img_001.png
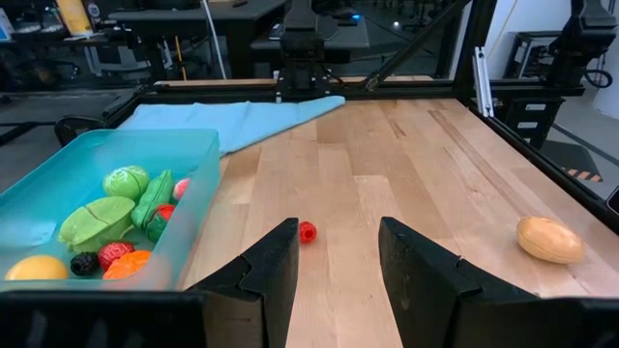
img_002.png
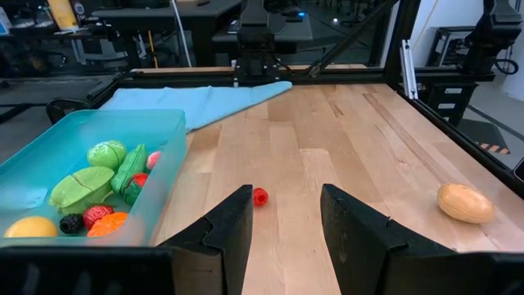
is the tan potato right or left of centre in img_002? Right
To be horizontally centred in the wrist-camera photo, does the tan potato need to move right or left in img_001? Left
